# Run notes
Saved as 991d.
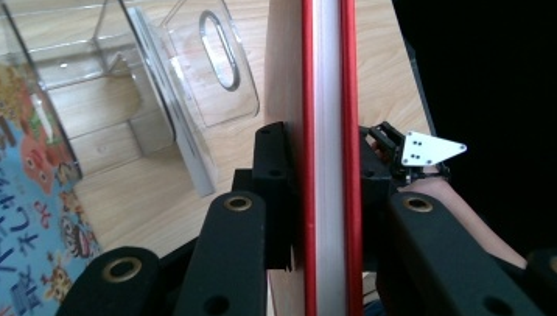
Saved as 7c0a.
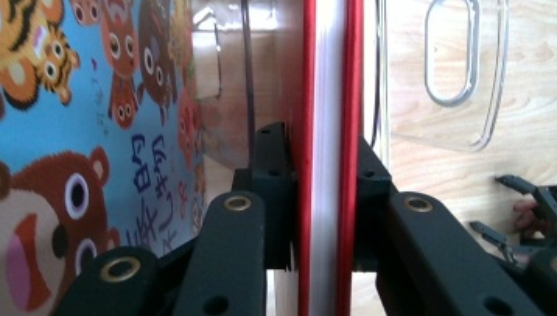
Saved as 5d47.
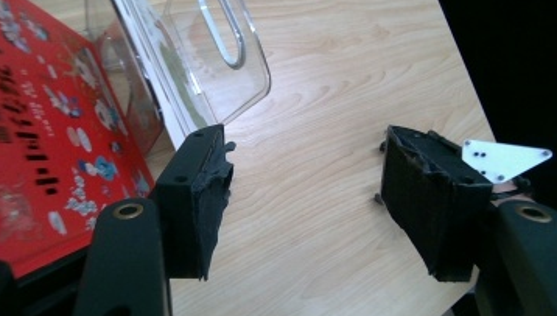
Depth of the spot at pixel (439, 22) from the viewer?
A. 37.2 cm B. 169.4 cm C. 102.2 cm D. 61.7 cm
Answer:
D.
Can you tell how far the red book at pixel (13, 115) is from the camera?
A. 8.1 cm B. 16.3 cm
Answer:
B.
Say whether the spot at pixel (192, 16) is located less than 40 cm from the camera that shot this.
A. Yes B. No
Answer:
A.
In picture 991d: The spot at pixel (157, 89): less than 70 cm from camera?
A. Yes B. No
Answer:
A.
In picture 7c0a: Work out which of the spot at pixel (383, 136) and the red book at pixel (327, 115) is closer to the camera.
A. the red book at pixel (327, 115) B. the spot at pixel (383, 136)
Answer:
A.
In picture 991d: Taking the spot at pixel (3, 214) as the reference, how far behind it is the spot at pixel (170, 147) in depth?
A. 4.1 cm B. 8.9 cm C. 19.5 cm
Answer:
C.
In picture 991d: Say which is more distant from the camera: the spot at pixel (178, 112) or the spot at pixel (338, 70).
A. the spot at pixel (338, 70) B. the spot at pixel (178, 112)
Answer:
B.
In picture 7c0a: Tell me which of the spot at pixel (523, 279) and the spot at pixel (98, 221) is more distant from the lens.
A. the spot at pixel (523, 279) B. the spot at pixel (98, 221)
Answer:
B.
